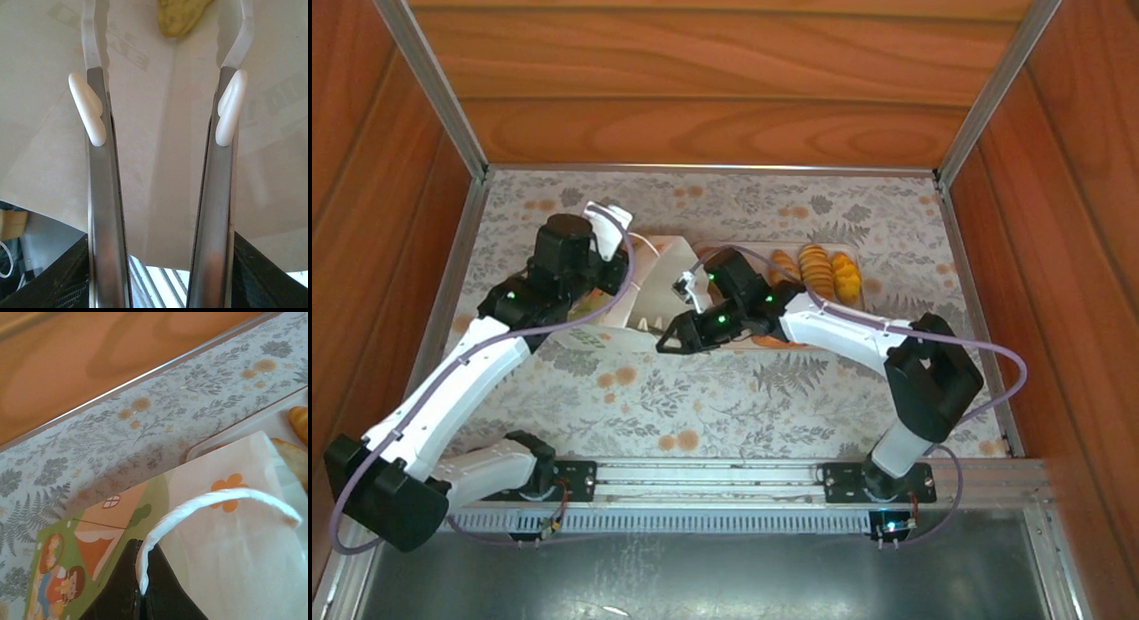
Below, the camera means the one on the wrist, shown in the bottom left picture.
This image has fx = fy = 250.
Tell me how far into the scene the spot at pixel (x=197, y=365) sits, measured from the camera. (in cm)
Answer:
54.8 centimeters
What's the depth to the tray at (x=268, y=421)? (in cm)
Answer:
43.1 centimeters
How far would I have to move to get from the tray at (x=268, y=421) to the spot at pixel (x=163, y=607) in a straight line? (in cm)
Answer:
43.6 centimeters
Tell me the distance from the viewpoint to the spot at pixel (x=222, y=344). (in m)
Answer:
0.574 meters
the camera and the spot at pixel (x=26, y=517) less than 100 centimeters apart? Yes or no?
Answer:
Yes
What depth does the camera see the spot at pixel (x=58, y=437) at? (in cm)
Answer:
49.8 centimeters
